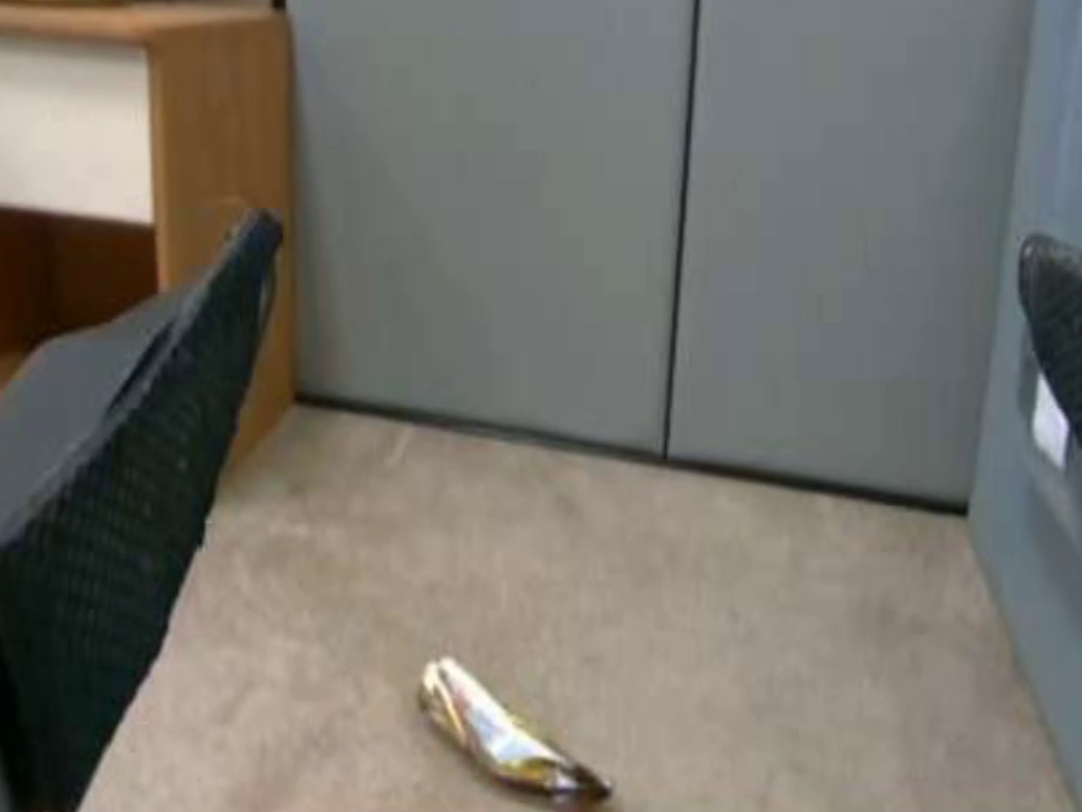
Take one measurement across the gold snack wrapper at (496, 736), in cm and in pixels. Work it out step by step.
True size ≈ 16.8 cm
Opposite edges: (423, 678), (589, 810)
Apparent size = √((589 - 423)² + (810 - 678)²) = 212 px
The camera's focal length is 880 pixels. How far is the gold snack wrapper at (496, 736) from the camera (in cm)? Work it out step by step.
Distance from the camera = focal length · true size / apparent size = 880 · 16.8 / 212 = 69.7 cm
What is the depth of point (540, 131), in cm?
114.7
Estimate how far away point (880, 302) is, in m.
1.116
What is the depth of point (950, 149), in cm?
106.4
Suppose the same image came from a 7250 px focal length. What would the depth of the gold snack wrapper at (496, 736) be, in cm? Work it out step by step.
Distance from the camera = focal length · true size / apparent size = 7250 · 16.8 / 212 = 574.5 cm
